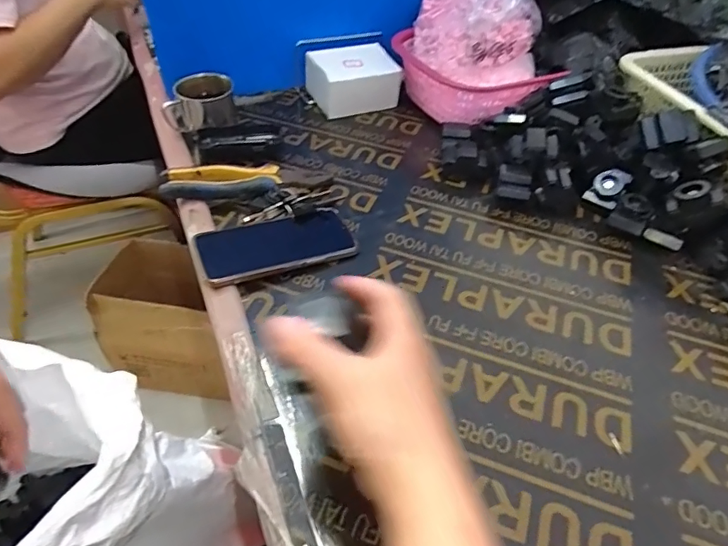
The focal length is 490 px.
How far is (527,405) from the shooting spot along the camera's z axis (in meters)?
0.41

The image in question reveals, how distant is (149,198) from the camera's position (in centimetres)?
108.9

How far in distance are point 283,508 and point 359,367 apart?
6.26 inches

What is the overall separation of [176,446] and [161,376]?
64.0 cm

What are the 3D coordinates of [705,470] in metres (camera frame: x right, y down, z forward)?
(0.267, 0.154, 0.379)

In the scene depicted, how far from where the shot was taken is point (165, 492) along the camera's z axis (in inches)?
18.11

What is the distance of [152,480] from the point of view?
44.8 cm

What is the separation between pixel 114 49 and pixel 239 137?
22.99 inches

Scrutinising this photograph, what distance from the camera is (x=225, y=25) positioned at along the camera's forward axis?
1.02 meters

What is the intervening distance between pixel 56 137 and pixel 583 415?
3.355 ft

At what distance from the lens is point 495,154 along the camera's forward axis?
65.1 centimetres

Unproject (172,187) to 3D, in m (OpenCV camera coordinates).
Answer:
(-0.220, -0.098, 0.558)

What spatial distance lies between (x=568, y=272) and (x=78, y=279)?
1.41 metres

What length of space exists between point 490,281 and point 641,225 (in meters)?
0.20

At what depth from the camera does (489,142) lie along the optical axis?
2.192 feet

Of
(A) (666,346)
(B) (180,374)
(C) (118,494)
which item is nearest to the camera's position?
(C) (118,494)

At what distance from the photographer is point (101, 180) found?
1.04 m

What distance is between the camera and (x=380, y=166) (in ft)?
2.16

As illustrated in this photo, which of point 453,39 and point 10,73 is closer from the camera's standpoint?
point 453,39

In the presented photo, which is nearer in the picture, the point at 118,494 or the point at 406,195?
the point at 118,494

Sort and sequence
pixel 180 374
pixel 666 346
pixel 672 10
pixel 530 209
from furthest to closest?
1. pixel 180 374
2. pixel 672 10
3. pixel 530 209
4. pixel 666 346

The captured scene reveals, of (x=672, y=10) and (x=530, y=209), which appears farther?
(x=672, y=10)

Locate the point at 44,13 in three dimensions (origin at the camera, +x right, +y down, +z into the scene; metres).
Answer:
(-0.516, -0.419, 0.785)
